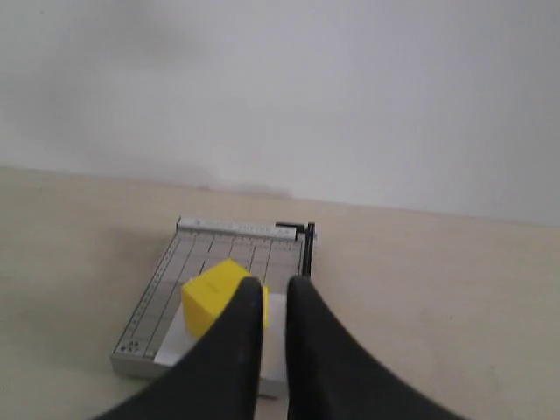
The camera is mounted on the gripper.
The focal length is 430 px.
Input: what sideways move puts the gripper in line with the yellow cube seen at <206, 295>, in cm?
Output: 6.3 centimetres left
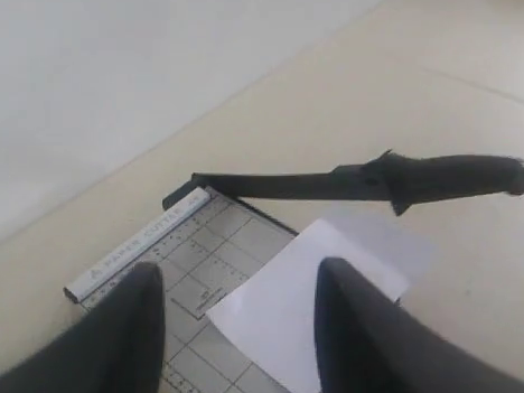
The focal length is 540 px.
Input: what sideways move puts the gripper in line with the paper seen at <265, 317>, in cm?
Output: 3.0 centimetres right
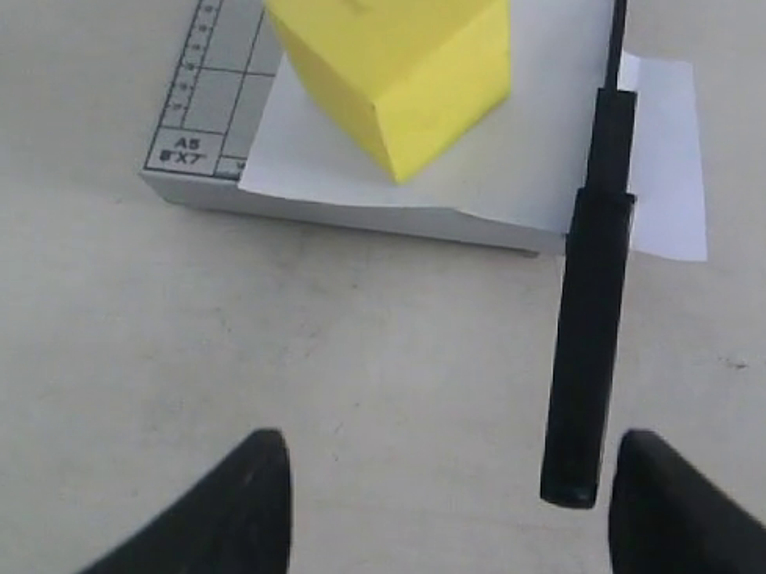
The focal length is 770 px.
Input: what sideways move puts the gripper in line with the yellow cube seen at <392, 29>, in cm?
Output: 1.8 centimetres left
